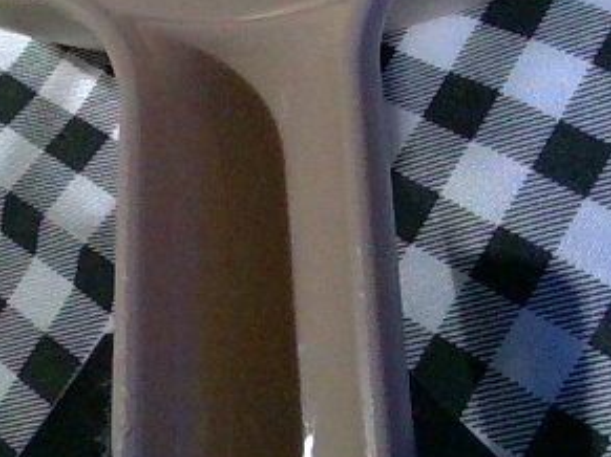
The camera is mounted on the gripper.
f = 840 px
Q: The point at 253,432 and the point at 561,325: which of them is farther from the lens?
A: The point at 561,325
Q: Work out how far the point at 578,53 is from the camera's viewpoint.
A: 153 millimeters
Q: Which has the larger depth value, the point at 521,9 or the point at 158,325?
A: The point at 521,9
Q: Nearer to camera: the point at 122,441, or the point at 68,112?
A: The point at 122,441
